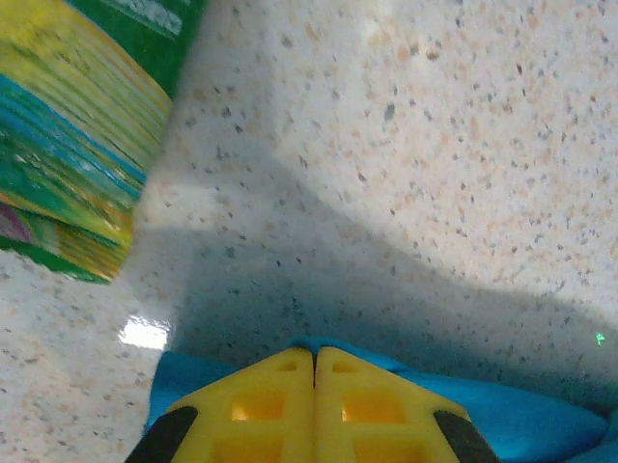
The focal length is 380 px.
* **depth to the spot at (581, 331):** 17 cm
* **the green-yellow packet seen at (87, 135) z distance from camera:** 9 cm
* **the green-yellow packet seen at (87, 135) to the spot at (181, 285) dist:** 6 cm
* **distance camera to the spot at (282, 129):** 12 cm
